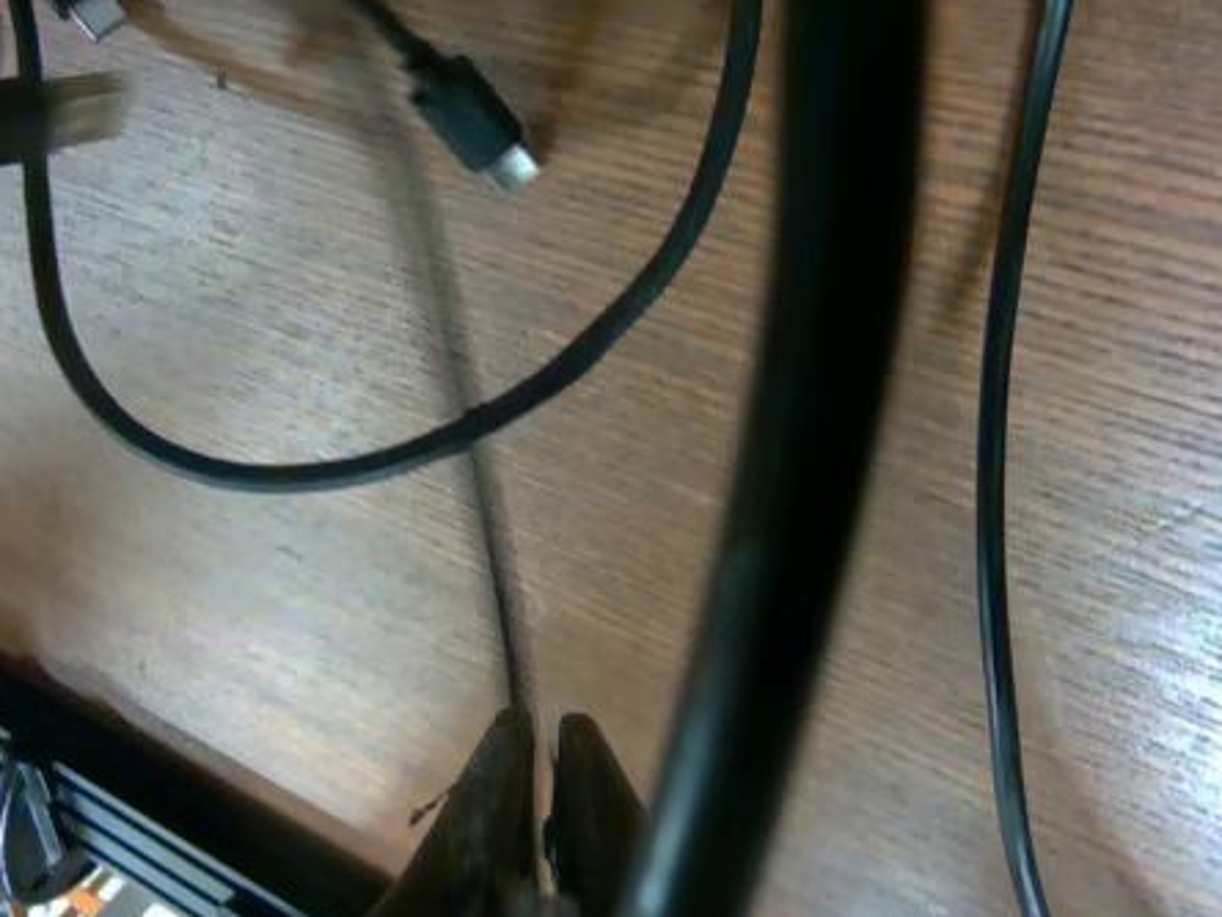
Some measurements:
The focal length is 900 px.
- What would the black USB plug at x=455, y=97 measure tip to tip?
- About 2.5 cm, I think.
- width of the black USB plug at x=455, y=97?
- About 1.1 cm across.
